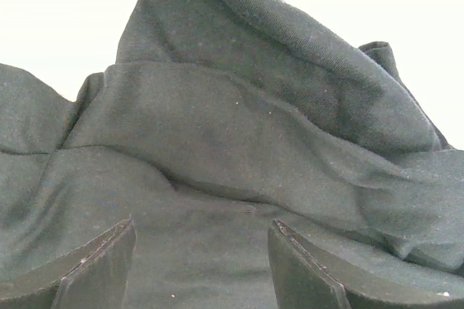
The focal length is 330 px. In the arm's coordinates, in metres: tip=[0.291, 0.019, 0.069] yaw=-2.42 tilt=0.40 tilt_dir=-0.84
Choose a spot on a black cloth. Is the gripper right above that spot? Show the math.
Black cloth: at (234, 117)
Spot straight below the gripper: (201, 181)
Offset right in the picture ≈ 0.018 m
Offset up in the picture ≈ 0.039 m
Picture right, in the arm's axes = (cos(yaw), sin(yaw)) = (cos(-2.42), sin(-2.42)) = (-0.751, -0.661)
Picture up, in the arm's axes = (-sin(yaw), cos(yaw)) = (0.661, -0.751)
Move = offset right · picture right + offset up · picture up = 0.018 · (-0.751, -0.661) + 0.039 · (0.661, -0.751) = (0.012, -0.041) m
Target = tip + move = (0.291, 0.019) + (0.012, -0.041) = (0.303, -0.022) m
Length of the move = √(0.012² + (-0.041)²) = 0.043 m
Lined up (within 0.02 m)? 0.043 ≥ 0.02, so no
